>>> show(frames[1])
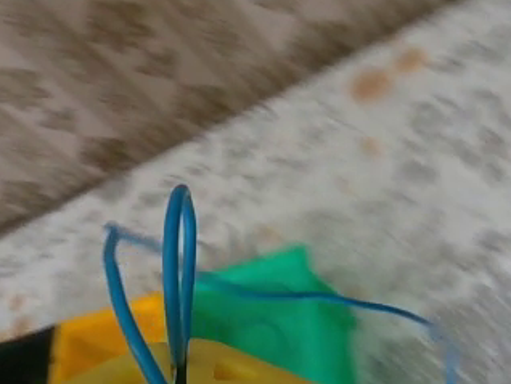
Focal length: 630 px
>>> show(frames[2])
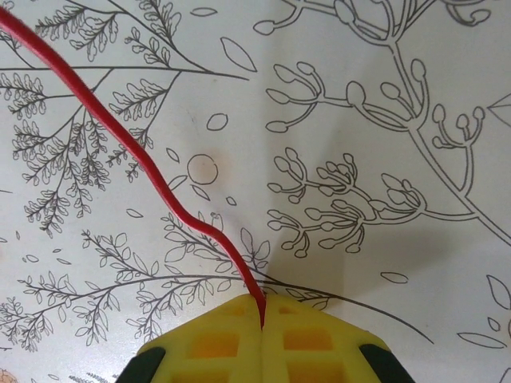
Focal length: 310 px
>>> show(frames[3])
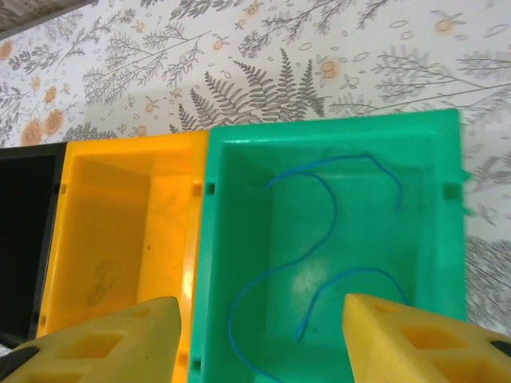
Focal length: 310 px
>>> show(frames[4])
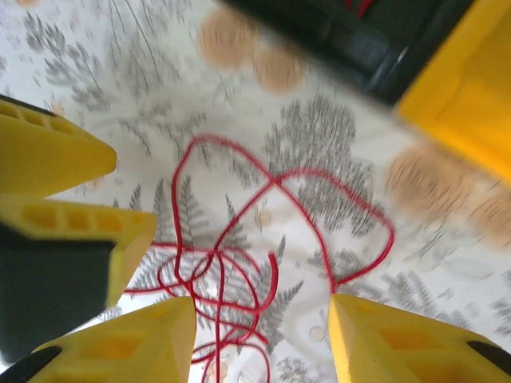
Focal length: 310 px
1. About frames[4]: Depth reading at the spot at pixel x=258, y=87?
19.1 cm
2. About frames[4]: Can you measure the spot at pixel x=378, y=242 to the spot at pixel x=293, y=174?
6.1 cm
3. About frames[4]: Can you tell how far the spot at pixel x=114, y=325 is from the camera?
7.3 cm
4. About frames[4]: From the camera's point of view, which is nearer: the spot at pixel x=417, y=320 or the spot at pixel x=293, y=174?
the spot at pixel x=417, y=320
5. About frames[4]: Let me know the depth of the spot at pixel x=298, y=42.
14.8 cm
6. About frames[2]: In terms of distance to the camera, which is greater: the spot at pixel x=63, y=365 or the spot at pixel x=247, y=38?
the spot at pixel x=63, y=365
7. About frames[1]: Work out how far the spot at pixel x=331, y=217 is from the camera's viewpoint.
54.5 cm
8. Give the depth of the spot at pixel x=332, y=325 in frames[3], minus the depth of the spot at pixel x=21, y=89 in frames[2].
11.0 cm
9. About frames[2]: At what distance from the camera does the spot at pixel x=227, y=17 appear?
7.4 cm
